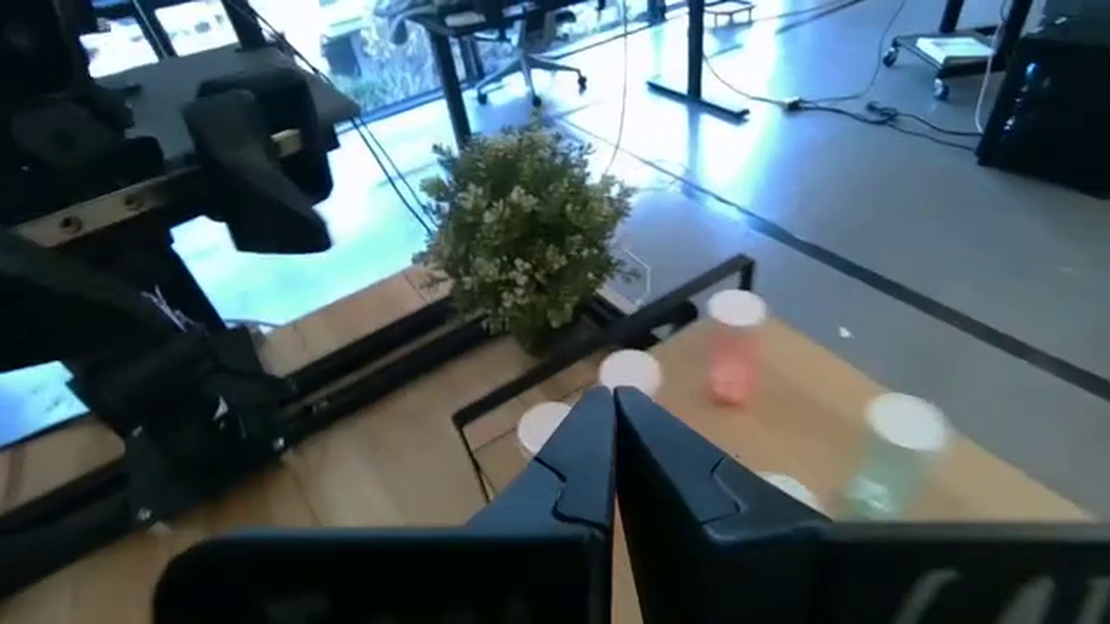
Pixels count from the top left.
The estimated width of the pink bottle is 2.2 centimeters.
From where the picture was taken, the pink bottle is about 26.6 centimeters away.
